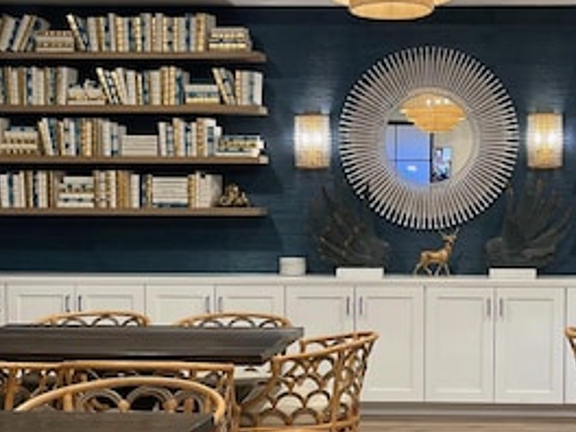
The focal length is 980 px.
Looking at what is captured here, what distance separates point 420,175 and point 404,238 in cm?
45

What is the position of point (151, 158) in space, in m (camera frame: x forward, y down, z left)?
(6.67, -0.37, 0.88)

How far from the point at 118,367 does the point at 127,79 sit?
326cm

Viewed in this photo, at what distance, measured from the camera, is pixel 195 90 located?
21.9 ft

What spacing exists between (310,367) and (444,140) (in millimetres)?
2965

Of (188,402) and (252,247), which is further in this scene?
(252,247)

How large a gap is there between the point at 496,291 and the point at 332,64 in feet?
6.40

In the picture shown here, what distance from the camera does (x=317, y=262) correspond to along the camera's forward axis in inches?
269

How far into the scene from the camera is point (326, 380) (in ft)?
13.8

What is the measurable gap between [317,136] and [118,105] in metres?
1.30

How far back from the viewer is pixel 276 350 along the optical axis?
163 inches

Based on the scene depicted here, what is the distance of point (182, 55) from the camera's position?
6624 mm

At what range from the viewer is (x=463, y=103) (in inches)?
262

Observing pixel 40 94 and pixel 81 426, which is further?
pixel 40 94

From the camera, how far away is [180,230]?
7.03m

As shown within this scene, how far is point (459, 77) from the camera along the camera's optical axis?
6655mm

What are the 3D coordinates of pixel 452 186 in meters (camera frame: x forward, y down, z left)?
(6.67, -0.20, -1.13)

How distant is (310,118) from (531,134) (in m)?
1.49

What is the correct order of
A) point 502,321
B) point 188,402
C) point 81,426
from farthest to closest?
point 502,321 > point 188,402 > point 81,426

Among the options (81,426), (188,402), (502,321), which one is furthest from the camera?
(502,321)

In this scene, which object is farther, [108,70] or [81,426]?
[108,70]

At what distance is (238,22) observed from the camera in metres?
6.89

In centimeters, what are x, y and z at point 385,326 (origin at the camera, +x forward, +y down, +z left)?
(620, 70, -62)
